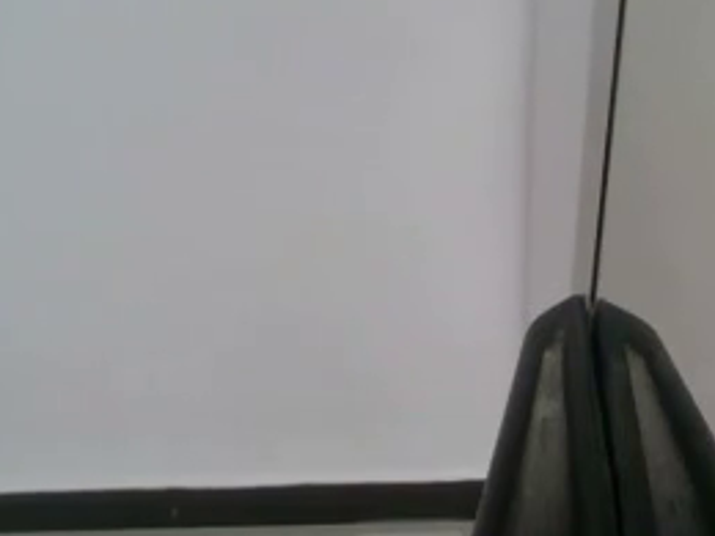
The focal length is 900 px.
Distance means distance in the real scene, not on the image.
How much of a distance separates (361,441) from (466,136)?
325 mm

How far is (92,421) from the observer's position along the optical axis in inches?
32.28

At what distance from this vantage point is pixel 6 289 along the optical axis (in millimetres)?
732

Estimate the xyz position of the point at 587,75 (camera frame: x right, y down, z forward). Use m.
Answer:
(0.079, -0.066, 0.307)

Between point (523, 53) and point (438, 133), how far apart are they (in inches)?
3.16

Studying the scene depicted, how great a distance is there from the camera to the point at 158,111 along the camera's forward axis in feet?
2.056

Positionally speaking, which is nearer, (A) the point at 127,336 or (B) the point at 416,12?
(B) the point at 416,12

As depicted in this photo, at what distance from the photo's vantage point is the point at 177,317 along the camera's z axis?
0.737 meters

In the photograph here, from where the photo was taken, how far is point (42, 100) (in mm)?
631

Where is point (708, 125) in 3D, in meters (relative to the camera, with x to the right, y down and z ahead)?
(0.126, -0.052, 0.312)

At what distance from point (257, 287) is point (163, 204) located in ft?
0.300

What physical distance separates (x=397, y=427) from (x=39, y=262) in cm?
31.3

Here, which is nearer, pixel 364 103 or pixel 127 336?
pixel 364 103

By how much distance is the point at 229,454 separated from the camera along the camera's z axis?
836 mm

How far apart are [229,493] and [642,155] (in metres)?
0.638

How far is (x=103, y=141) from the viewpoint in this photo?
645 mm

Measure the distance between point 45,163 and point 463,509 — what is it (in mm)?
468

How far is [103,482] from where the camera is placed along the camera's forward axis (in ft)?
2.857

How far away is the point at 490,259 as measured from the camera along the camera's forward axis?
674 millimetres

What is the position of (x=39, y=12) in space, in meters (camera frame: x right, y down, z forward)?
(-0.184, -0.150, 0.594)
